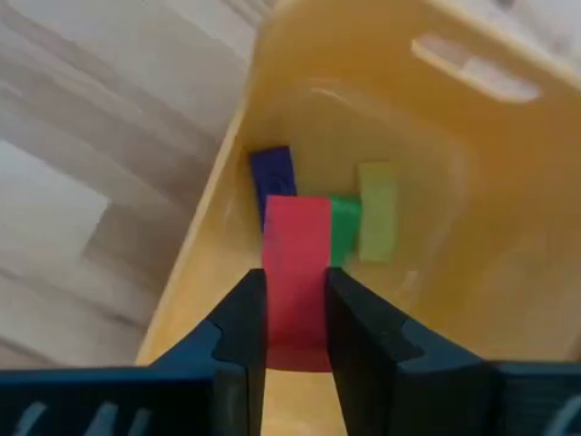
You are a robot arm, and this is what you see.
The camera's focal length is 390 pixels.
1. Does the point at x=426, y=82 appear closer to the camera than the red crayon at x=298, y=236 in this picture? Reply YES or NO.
NO.
